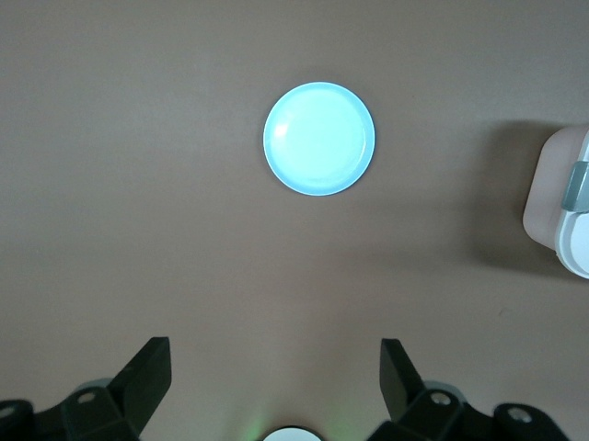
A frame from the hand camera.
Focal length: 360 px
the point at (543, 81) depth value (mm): 576
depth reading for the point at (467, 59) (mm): 575
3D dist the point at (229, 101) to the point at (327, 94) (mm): 166
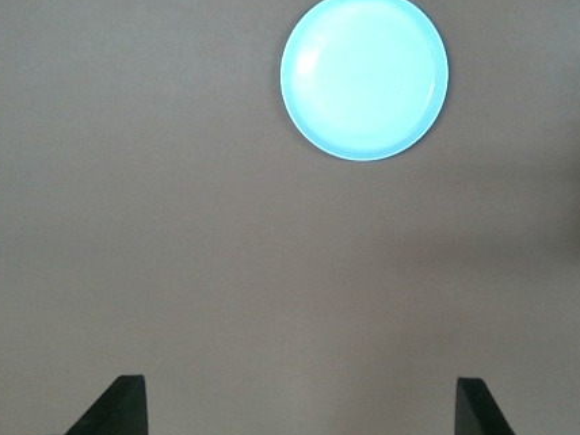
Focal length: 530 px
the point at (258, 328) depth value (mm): 675
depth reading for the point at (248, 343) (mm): 682
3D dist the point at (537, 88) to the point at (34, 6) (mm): 582
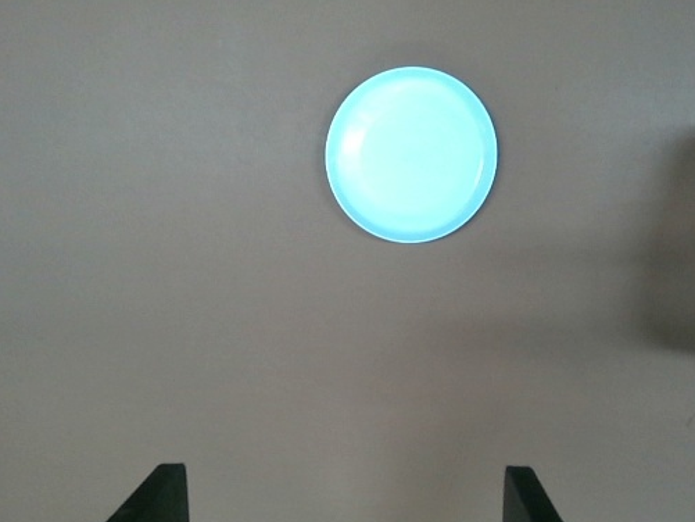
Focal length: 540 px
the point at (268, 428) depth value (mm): 669
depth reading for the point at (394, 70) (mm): 579
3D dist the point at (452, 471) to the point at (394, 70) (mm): 477
